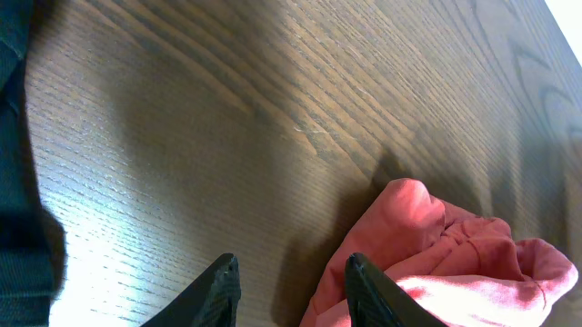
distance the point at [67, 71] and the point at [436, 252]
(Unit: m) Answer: Somewhere around 0.277 m.
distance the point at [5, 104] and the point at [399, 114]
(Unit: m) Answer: Somewhere around 0.271 m.
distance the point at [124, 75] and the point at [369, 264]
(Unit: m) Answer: Somewhere around 0.164 m.
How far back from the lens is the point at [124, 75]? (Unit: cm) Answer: 16.6 cm or so.
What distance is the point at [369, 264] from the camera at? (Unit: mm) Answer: The depth is 83 mm.
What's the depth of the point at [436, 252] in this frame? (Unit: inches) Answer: The point at [436, 252] sits about 9.4 in away.
